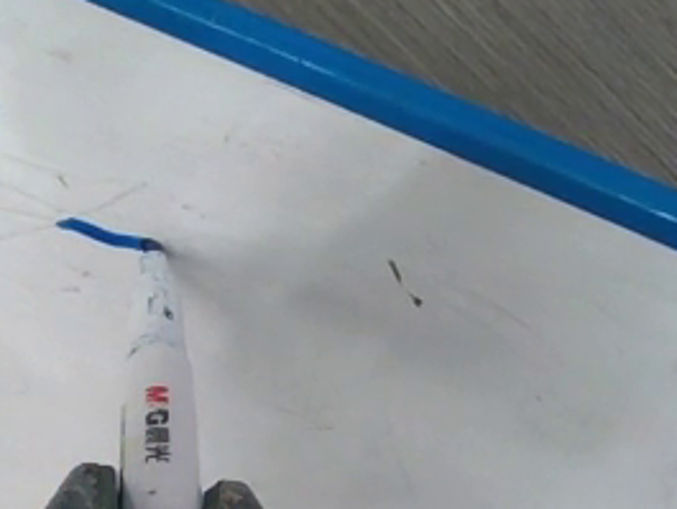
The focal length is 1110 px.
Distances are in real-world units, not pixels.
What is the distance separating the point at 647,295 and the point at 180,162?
70 millimetres

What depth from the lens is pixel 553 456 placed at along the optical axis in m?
0.190

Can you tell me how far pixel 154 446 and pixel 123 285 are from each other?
0.063m

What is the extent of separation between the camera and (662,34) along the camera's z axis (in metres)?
0.346

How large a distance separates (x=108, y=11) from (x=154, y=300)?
4.1 cm

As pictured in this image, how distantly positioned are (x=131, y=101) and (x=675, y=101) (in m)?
0.223

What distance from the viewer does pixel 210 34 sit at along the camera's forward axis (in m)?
0.150

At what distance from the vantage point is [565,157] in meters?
0.152

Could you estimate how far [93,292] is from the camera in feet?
0.646

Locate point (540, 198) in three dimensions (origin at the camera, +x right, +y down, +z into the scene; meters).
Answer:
(0.026, -0.007, 0.155)

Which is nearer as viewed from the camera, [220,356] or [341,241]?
[341,241]

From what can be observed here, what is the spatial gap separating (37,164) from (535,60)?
199 mm

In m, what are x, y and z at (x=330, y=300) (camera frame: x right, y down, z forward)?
(-0.002, 0.008, 0.180)

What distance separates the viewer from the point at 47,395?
0.226m

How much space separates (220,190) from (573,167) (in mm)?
51

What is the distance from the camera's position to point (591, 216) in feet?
0.509

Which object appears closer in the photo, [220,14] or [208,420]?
[220,14]

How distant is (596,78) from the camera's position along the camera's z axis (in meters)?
0.343

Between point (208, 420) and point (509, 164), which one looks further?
point (208, 420)

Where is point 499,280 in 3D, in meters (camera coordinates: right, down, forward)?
(0.023, 0.004, 0.167)

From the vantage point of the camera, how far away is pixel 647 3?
0.346m
